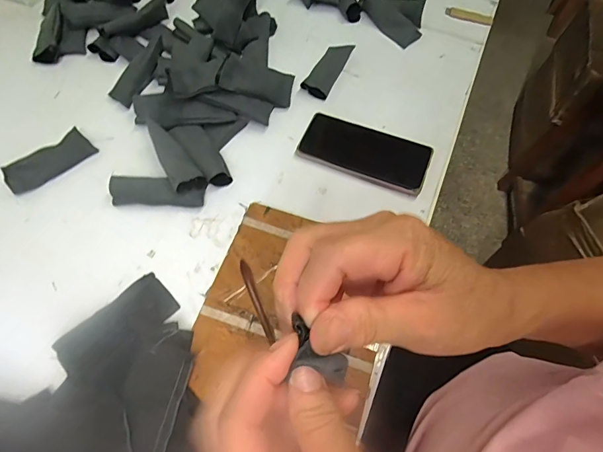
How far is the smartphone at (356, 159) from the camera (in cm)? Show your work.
Opposite edges: (303, 134), (426, 173)
True span parallel to the image plane ~ 16.3 cm
Span in pixels = sqrt((426 - 303)**2 + (173 - 134)**2) = 129 px
Focal length ~ 390 px
Distance from the camera = focal length * true span / span in pixels = 390 * 16.3 / 129 = 49.3 cm
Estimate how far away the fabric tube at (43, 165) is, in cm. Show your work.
Opposite edges: (6, 184), (87, 139)
True span parallel to the image plane ~ 11.3 cm
Span in pixels = sqrt((87 - 6)**2 + (184 - 139)**2) = 93 px
Distance from the camera = focal length * true span / span in pixels = 390 * 11.3 / 93 = 47.4 cm
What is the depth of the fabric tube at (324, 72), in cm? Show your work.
Opposite edges: (347, 45), (316, 98)
True span parallel to the image plane ~ 8.9 cm
Span in pixels = sqrt((347 - 316)**2 + (98 - 45)**2) = 61 px
Distance from the camera = focal length * true span / span in pixels = 390 * 8.9 / 61 = 56.9 cm
